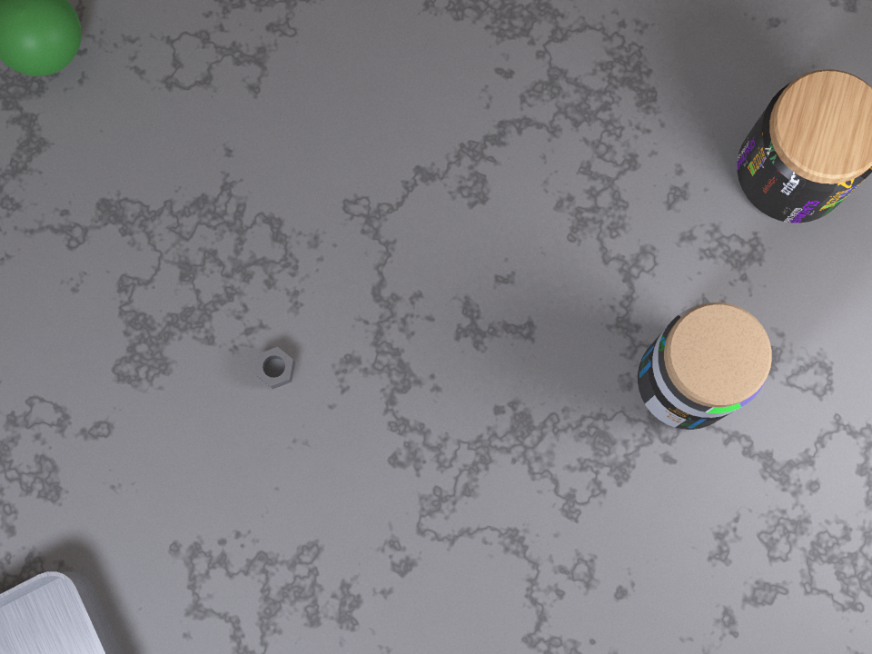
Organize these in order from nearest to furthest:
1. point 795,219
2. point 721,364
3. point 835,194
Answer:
point 721,364 < point 835,194 < point 795,219

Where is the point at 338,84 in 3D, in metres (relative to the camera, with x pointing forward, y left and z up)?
(0.955, 0.075, 0.186)

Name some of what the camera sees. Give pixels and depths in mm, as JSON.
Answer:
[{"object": "jar", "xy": [808, 146], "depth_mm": 834}, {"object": "nut", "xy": [269, 357], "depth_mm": 902}]

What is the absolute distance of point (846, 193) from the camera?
868 mm

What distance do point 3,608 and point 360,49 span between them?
488 mm

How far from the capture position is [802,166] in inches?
32.74

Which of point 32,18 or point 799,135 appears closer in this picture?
point 799,135

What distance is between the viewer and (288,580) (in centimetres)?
88.1

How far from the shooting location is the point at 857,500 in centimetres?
88.8

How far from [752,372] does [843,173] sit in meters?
0.154

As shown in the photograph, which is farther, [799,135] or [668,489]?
[668,489]

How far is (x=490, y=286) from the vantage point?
922 mm

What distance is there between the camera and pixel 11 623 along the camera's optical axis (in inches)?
34.42

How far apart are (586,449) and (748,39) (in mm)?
343

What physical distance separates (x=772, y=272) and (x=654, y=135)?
13.6 centimetres

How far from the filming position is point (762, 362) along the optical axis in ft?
2.597

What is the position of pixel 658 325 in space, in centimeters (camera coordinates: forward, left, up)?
(91.5, -16.4, 0.1)

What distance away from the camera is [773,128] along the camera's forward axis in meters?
0.840
